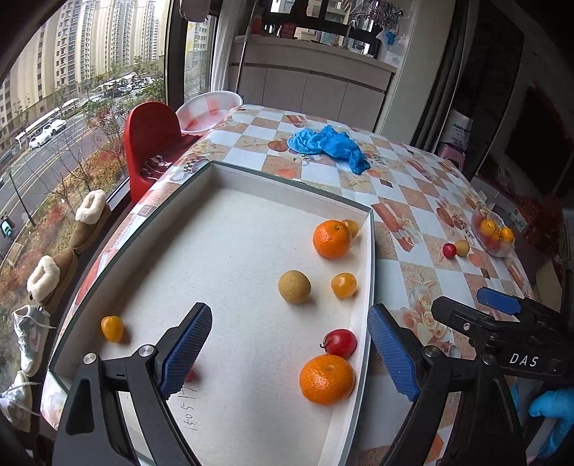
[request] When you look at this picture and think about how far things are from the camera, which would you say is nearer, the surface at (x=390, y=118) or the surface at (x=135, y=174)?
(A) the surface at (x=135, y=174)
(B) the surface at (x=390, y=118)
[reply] (A)
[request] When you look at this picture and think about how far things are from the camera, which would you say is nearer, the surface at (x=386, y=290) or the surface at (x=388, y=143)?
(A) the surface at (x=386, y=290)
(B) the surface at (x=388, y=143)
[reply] (A)
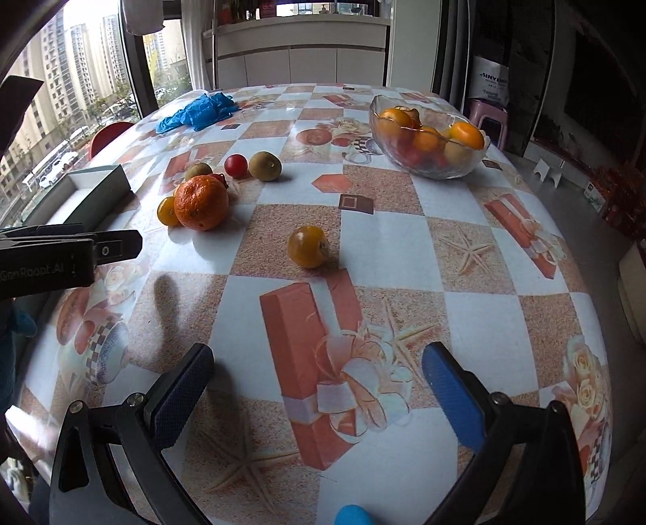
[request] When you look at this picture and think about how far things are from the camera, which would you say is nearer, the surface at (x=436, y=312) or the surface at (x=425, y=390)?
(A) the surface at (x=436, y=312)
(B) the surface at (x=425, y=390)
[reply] (B)
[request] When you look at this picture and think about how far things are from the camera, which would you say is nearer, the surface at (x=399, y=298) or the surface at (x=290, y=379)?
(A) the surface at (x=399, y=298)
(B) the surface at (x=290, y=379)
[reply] (B)
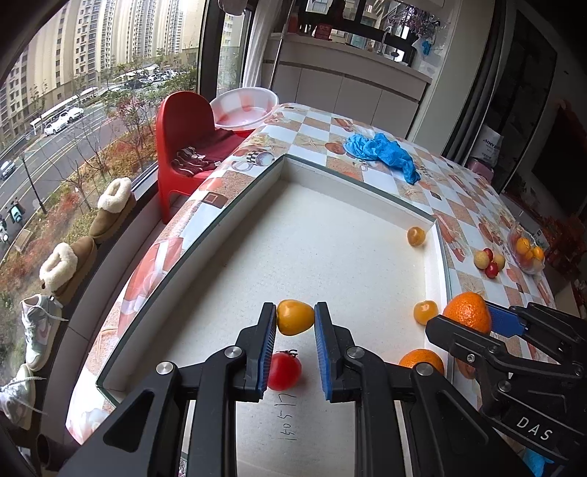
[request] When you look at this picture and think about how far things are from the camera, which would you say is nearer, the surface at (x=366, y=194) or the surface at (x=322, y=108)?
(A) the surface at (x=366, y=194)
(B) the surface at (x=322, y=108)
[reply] (A)
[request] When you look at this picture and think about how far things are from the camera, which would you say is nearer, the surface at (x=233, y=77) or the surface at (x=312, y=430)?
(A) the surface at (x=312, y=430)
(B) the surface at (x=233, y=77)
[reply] (A)
